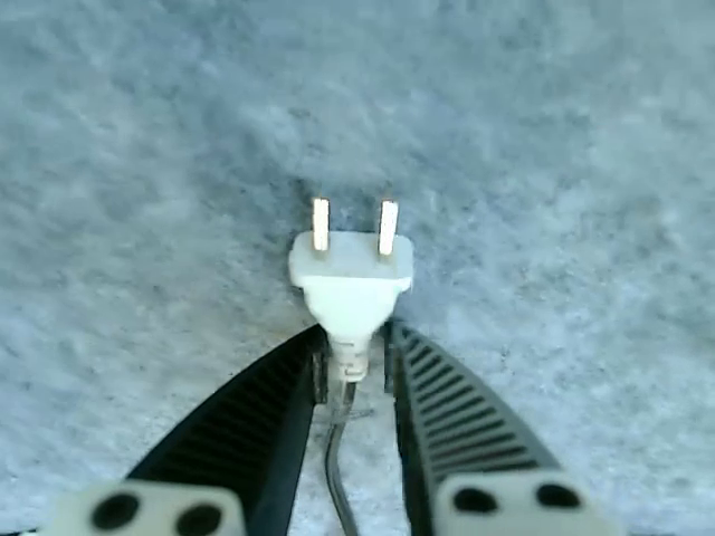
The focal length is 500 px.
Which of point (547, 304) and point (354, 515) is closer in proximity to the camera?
point (547, 304)

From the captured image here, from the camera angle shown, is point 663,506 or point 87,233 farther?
point 663,506

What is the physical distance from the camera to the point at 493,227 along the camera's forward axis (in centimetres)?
9.9

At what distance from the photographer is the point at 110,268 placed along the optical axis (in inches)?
4.81

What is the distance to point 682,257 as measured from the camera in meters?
0.098

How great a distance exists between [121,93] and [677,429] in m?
0.150

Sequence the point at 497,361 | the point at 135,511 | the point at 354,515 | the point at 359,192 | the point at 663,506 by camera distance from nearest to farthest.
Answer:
the point at 135,511 < the point at 359,192 < the point at 497,361 < the point at 663,506 < the point at 354,515

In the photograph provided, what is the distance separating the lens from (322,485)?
0.175 metres

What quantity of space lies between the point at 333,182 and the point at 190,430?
0.053 meters

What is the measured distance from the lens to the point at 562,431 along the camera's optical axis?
0.447 feet

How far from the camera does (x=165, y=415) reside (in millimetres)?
161

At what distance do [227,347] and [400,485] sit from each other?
7.7cm

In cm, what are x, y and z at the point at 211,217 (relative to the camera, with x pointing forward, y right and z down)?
(10.8, -3.1, -1.1)

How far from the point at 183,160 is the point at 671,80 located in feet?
0.283

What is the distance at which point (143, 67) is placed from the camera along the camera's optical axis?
0.293 ft

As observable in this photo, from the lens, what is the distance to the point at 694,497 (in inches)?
5.80

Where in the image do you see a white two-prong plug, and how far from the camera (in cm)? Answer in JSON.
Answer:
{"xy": [350, 269], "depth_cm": 10.0}

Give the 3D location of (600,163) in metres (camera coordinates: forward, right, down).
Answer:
(0.088, 0.043, -0.018)
